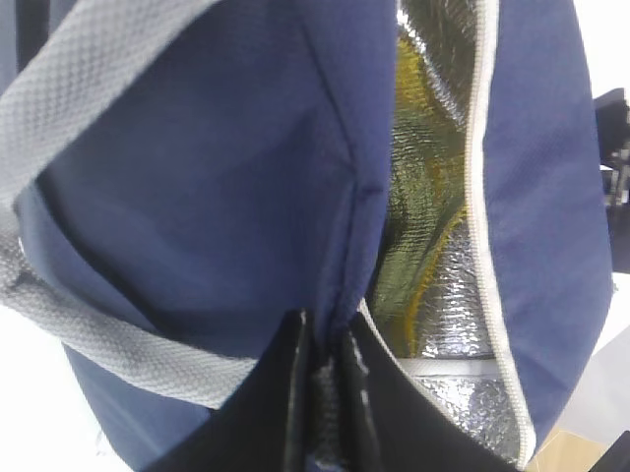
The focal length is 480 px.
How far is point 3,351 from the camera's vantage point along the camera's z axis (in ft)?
0.82

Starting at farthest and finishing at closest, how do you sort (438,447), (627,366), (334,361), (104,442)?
(627,366) > (104,442) > (334,361) > (438,447)

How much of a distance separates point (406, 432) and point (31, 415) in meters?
0.26

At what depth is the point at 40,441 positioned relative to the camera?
262 millimetres

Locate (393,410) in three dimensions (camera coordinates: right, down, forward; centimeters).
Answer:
(1.2, 3.0, 7.6)

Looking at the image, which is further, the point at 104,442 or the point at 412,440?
the point at 104,442

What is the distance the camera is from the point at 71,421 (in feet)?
0.88

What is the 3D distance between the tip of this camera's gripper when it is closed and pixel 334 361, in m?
0.02

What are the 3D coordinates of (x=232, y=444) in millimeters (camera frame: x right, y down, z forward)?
(-11, 31, 66)

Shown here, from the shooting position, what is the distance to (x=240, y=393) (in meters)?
0.08

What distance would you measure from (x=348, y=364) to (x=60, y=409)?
0.779 ft

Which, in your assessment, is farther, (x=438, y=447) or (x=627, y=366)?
(x=627, y=366)

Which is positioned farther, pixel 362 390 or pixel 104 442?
pixel 104 442

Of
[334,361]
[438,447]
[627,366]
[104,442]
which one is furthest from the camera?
[627,366]

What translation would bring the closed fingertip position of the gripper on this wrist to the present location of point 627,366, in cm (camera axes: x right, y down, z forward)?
(55.4, 22.9, 74.9)

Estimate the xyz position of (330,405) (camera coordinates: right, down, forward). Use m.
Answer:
(0.003, 0.037, 0.097)

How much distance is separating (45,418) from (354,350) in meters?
0.24

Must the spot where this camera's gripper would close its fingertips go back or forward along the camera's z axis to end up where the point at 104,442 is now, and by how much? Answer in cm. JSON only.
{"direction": "forward", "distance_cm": 15.6}

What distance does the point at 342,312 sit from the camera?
0.10 m

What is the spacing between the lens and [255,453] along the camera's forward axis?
6.4 cm

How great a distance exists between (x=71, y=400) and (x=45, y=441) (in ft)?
0.08

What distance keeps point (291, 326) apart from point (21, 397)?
0.731ft

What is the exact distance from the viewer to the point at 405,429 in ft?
0.23

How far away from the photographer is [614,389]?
912mm

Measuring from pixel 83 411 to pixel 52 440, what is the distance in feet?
0.07

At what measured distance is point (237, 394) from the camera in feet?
0.27
